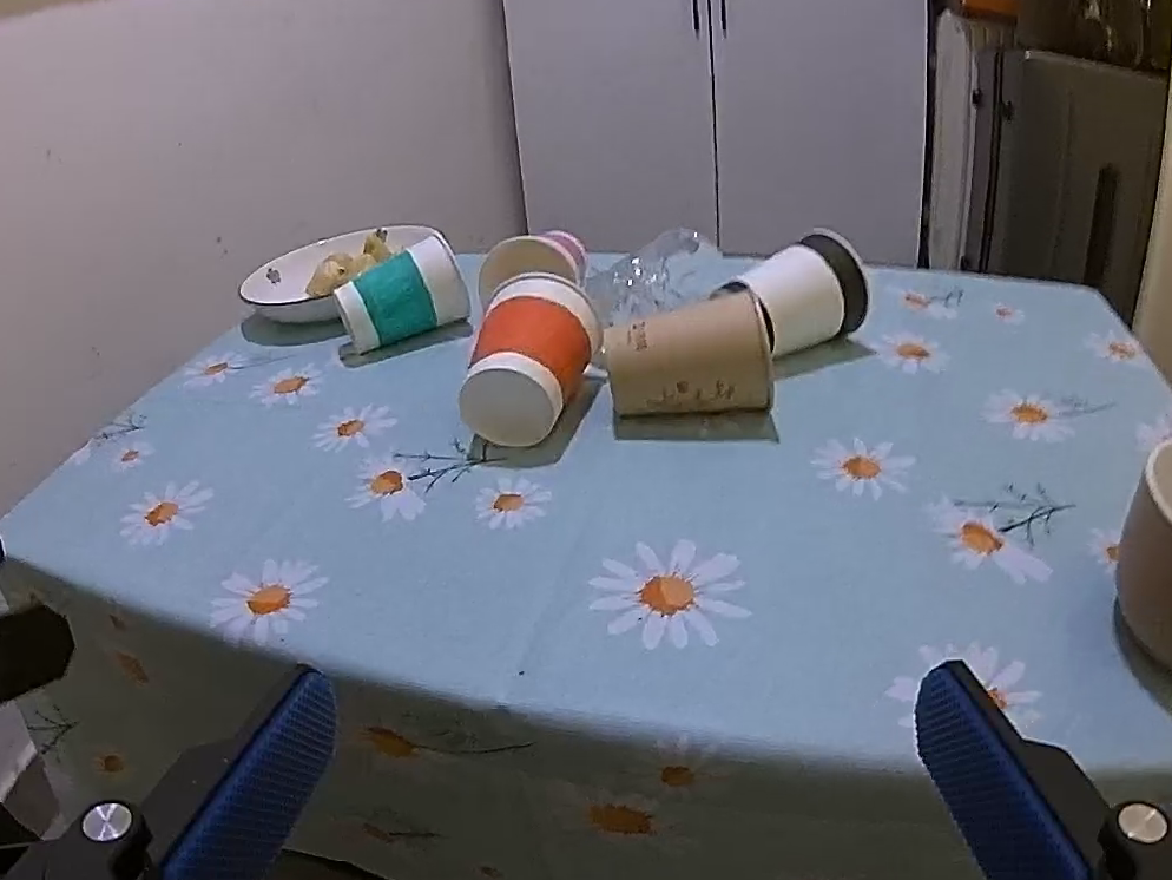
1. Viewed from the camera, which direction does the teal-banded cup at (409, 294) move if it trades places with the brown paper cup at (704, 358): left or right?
Right
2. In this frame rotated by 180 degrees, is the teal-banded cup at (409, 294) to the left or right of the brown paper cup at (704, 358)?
Right
